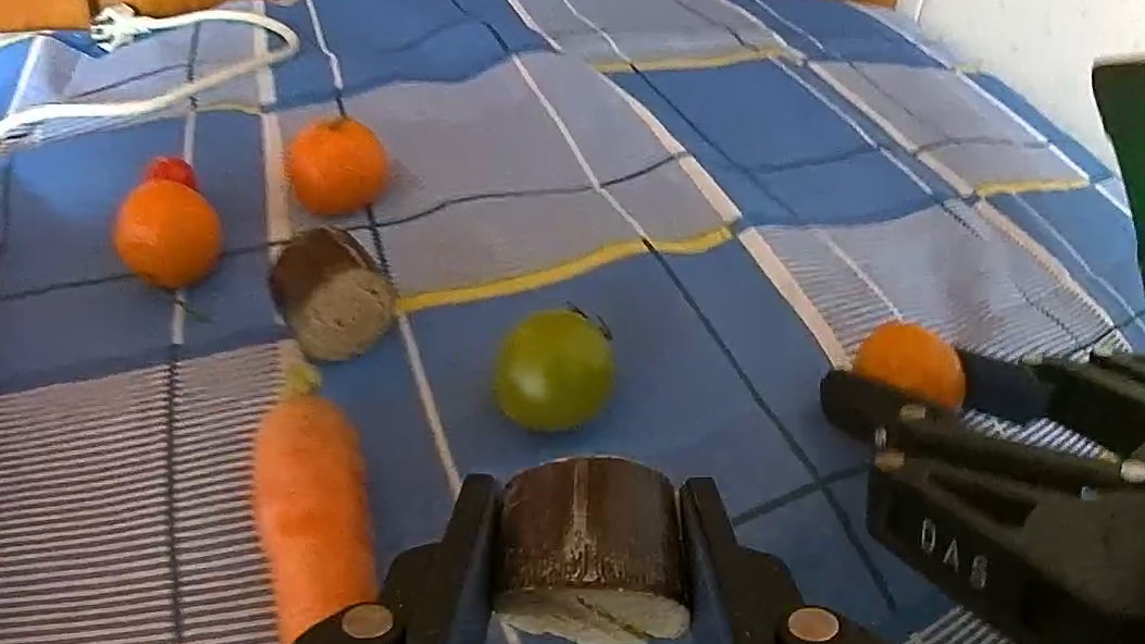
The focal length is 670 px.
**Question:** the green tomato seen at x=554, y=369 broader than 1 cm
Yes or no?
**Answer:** yes

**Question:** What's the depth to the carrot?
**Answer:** 13.2 cm

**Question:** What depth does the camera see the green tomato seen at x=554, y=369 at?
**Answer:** 16.9 cm

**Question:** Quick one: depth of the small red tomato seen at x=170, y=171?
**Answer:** 21.1 cm

